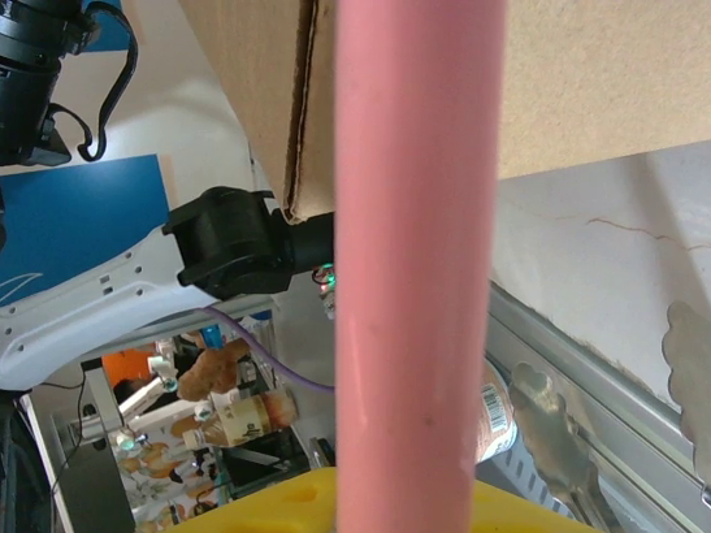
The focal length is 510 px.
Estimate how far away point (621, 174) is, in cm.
21.6
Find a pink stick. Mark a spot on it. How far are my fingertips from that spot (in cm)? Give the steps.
Where the fingertips would meet: pixel (385, 494), depth ≈ 9.4 cm
Pink stick: pixel (420, 61), depth ≈ 4.1 cm
Ahead = object depth - fingertip depth = 4.1 - 9.4 = -5.3 cm
Right of the fingertips ≈ 0.2 cm
Down from the fingertips ≈ -5.4 cm
Total distance = √(ahead² + right² + down²) = √((-5.3)² + 0.2² + (-5.4)²) = 7.6 cm
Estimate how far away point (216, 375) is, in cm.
105.4
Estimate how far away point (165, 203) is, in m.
0.698
